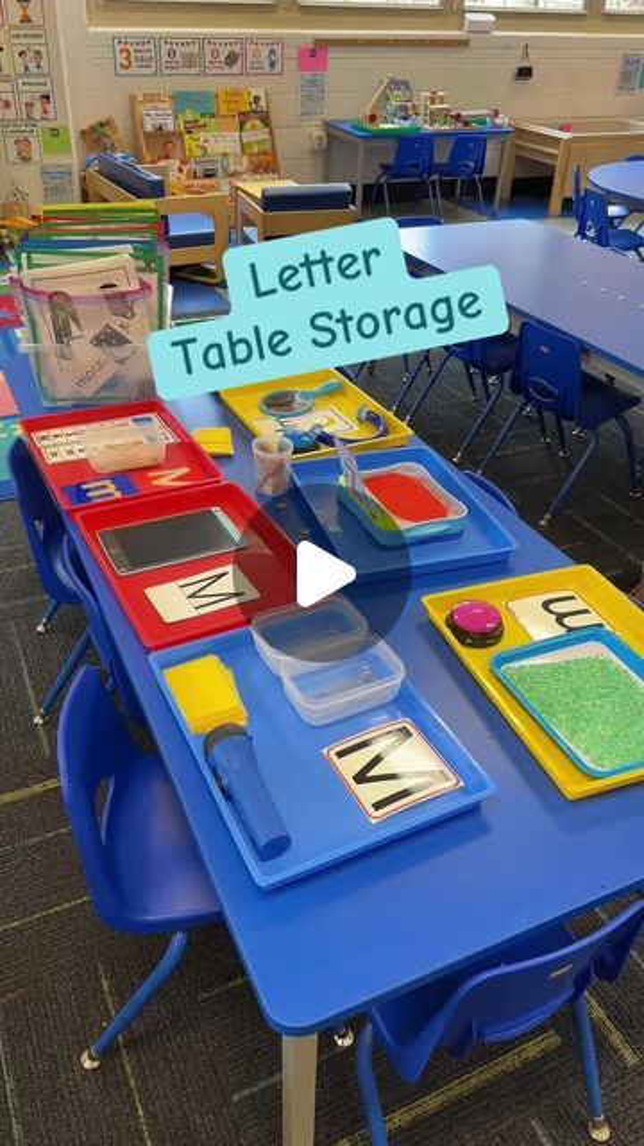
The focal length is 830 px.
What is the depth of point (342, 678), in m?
1.212
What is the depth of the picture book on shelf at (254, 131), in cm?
607.8
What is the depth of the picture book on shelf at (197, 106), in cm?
582.8
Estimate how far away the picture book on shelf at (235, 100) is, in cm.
592.6
